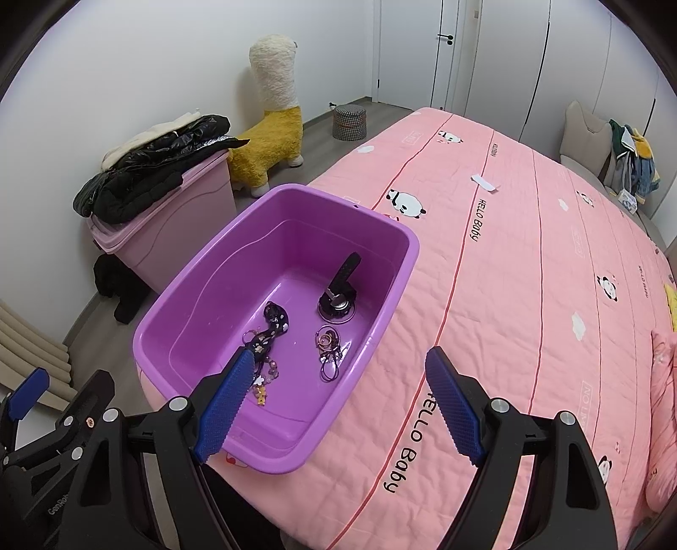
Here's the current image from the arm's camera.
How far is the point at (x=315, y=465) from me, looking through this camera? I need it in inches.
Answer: 13.1 in
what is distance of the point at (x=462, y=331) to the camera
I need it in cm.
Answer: 46.0 cm
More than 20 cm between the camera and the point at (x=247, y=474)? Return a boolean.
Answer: true
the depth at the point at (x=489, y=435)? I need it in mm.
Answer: 66 mm
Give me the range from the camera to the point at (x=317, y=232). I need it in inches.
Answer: 17.3 in
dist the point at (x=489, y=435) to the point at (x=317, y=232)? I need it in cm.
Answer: 41.1 cm
